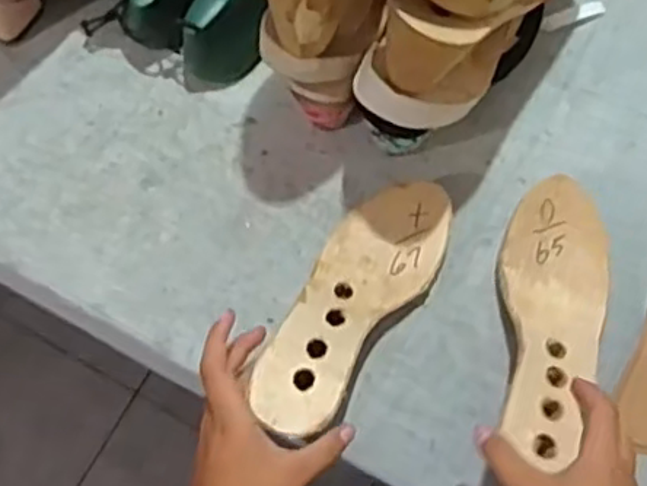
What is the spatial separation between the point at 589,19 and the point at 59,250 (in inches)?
18.95

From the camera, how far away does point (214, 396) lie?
526mm

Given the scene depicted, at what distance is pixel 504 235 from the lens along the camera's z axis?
65.1 centimetres

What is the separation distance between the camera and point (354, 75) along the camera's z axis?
0.606 meters

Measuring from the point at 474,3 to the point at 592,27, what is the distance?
298 mm

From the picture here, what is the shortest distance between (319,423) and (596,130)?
35.0 centimetres

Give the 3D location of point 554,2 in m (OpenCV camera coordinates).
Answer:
(0.203, -0.211, 0.744)

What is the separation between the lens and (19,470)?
4.363ft

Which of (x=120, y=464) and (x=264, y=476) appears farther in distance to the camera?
(x=120, y=464)

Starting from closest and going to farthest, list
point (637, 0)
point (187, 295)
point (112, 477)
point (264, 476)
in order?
point (264, 476), point (187, 295), point (637, 0), point (112, 477)

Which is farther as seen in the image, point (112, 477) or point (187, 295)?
point (112, 477)

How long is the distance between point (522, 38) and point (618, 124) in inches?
4.23

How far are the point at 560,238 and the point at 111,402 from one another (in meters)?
0.911

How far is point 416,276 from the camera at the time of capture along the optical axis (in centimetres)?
64.4

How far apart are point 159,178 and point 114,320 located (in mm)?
119

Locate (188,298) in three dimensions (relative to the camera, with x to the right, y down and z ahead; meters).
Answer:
(-0.104, 0.043, 0.656)

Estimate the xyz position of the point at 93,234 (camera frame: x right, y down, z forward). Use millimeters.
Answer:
(-180, -7, 673)

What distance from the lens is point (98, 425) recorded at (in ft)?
4.401

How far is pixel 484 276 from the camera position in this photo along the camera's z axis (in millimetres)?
662

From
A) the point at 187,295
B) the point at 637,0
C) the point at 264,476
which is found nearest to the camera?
the point at 264,476

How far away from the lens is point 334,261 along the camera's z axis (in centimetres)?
64.3

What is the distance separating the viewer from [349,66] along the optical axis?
60.2cm

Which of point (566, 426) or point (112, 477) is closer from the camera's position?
point (566, 426)
